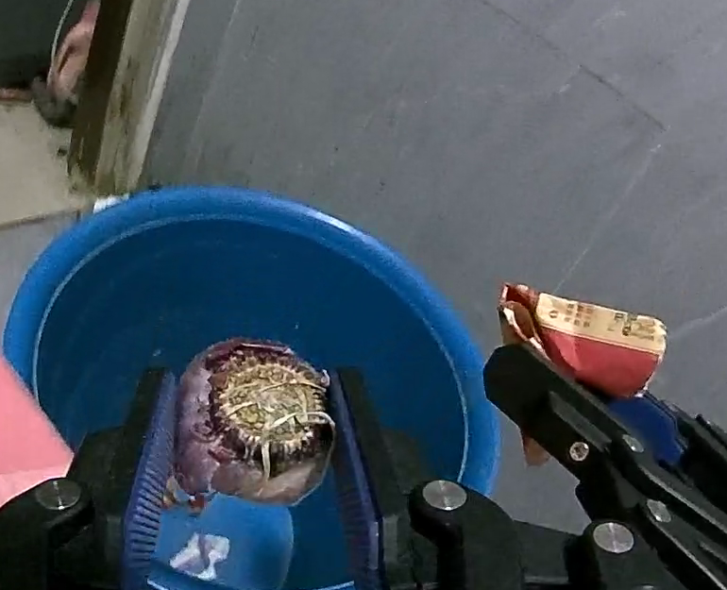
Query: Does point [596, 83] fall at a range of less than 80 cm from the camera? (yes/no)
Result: Yes.
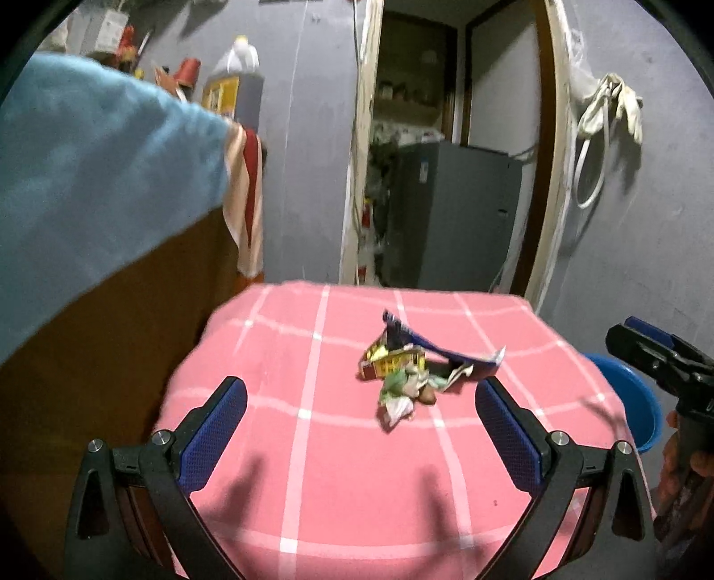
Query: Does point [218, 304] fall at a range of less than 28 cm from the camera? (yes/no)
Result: No.
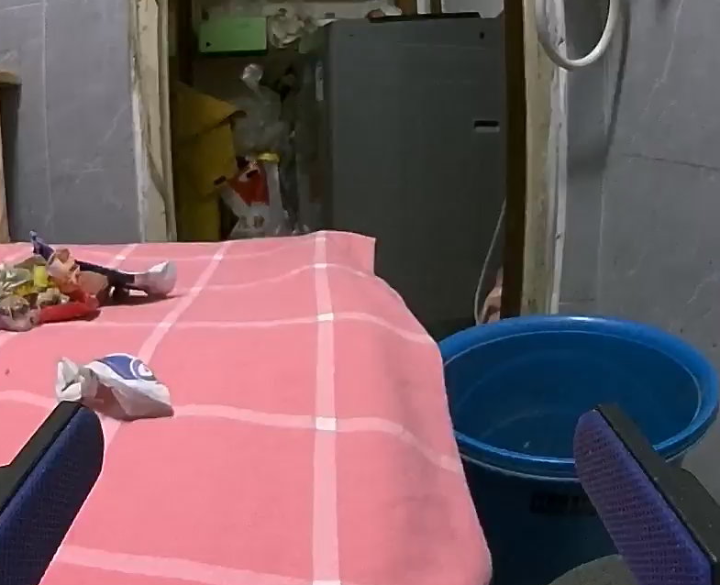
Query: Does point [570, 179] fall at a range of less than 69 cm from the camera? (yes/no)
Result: No.
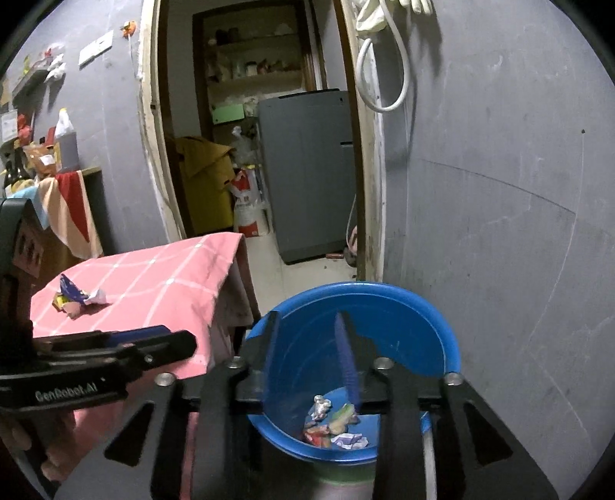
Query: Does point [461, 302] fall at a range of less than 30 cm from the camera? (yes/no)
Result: No.
